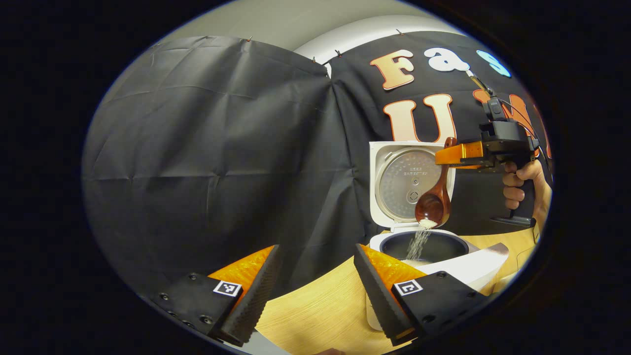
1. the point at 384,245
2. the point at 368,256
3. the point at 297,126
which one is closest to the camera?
the point at 368,256

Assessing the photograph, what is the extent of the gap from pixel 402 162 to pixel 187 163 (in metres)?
0.664

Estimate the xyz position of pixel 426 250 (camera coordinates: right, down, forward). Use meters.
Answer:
(0.311, 0.224, 0.309)

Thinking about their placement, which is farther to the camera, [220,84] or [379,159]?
[220,84]

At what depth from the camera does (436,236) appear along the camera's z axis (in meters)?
0.293

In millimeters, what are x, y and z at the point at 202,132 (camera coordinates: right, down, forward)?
(-413, -197, 458)

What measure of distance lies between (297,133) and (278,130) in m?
0.096

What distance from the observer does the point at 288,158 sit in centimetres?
67.4

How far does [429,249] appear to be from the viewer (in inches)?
11.90

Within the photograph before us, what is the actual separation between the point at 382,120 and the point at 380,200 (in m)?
0.570

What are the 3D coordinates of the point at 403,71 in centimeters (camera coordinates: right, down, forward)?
(45.8, -62.4, 52.4)

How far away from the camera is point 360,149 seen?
82.7 centimetres

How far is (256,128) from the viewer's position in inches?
23.19

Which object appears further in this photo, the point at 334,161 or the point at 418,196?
the point at 334,161

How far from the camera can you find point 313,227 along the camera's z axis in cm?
72.3

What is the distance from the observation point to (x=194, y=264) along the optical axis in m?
0.394

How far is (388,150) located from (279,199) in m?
0.468

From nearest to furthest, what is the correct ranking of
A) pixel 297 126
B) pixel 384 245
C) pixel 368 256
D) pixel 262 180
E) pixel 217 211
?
pixel 368 256, pixel 384 245, pixel 217 211, pixel 262 180, pixel 297 126

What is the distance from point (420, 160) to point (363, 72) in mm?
824

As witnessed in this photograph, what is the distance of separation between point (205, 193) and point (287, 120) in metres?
0.501

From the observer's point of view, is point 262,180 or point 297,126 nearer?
point 262,180

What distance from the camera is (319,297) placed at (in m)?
0.279

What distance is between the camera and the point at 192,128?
432mm
